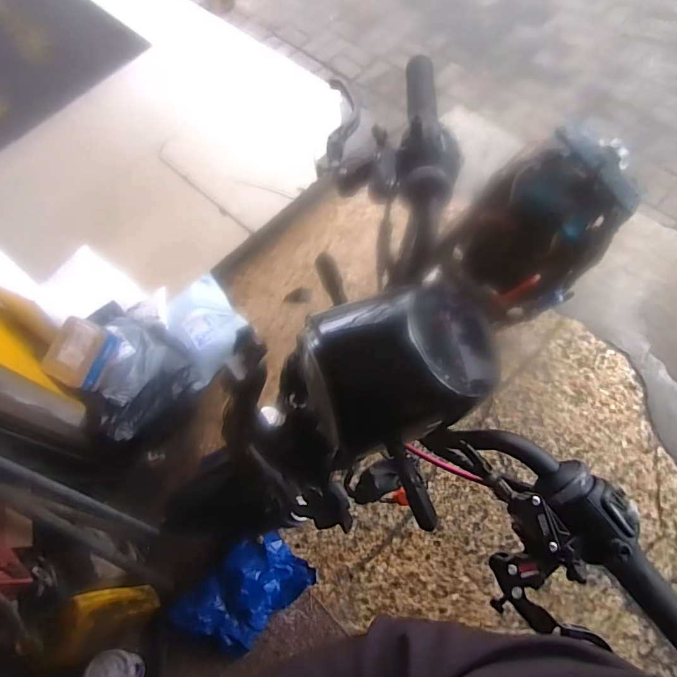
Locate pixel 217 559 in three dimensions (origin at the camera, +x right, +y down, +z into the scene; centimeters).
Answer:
(-35.6, 65.1, 131.6)

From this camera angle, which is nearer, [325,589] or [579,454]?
[325,589]

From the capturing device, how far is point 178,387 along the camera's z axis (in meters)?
1.415

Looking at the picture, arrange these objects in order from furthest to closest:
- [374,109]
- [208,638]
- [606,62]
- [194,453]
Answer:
[374,109], [606,62], [194,453], [208,638]

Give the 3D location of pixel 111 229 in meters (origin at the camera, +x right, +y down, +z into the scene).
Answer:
(-0.834, -0.387, 1.816)

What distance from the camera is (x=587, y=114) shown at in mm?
2120

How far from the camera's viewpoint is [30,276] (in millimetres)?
1584

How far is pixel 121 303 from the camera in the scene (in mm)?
1567

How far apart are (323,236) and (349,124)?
123.8 cm

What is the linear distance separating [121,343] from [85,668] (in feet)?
2.834

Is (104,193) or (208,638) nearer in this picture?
(208,638)

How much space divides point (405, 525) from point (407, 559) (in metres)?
0.096

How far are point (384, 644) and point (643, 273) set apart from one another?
1.904 meters

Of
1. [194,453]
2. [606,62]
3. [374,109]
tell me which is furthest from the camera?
[374,109]

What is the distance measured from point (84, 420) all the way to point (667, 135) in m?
2.513

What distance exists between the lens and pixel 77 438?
4.451ft

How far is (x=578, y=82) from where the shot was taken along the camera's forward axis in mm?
2192

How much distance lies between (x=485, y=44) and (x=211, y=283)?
1.864 metres

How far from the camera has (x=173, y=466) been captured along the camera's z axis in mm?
1543

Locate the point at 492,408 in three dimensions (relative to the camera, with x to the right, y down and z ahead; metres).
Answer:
(0.500, 0.235, 1.493)

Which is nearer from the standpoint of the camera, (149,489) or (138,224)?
(149,489)

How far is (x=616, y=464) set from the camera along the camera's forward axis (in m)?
1.373

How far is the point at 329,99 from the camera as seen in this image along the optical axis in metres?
2.135
